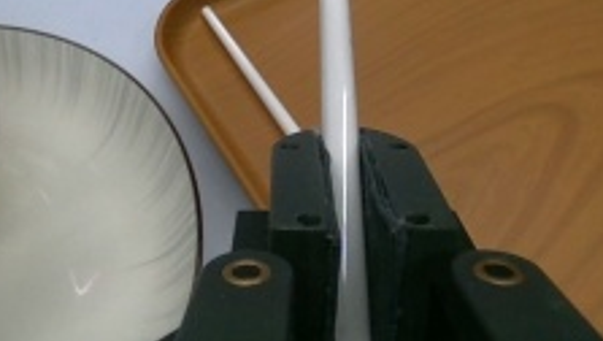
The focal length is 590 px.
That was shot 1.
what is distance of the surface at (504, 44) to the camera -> 0.237 m
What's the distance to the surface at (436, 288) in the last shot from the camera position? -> 0.078 m
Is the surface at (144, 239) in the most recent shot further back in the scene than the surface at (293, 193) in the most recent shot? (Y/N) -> Y
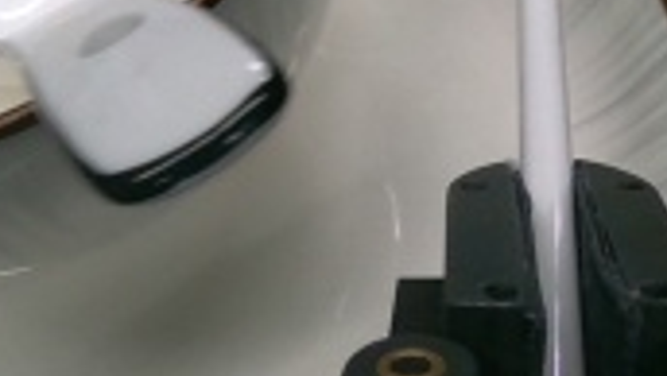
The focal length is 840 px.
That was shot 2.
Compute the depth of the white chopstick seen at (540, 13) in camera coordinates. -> 0.125 m
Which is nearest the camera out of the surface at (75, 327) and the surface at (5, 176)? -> The surface at (5, 176)
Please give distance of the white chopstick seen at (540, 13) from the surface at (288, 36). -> 0.039 m
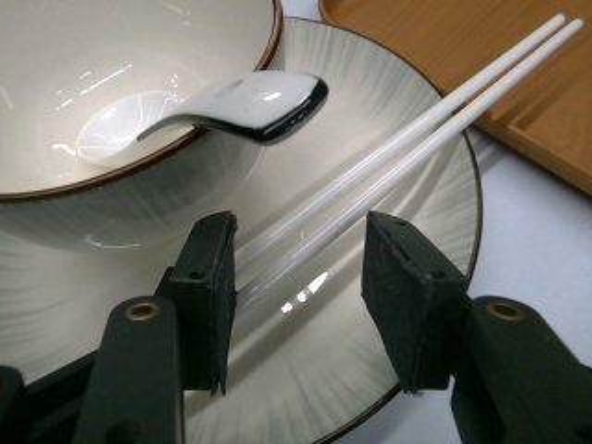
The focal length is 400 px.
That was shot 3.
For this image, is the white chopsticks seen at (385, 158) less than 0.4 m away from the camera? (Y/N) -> Y
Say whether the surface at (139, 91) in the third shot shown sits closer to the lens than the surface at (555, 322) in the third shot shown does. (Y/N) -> N
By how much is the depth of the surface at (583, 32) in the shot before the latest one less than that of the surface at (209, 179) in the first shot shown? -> 0.051 m
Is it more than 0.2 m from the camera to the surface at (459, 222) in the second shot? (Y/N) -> N
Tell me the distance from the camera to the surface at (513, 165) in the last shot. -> 0.165 m
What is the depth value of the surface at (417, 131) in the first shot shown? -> 0.212 m
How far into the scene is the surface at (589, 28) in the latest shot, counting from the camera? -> 0.197 m
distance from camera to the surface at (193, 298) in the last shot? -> 0.069 m
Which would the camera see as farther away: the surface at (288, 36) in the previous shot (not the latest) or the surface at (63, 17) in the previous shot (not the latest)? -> The surface at (288, 36) in the previous shot (not the latest)
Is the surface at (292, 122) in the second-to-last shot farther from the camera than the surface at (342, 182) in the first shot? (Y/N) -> Y
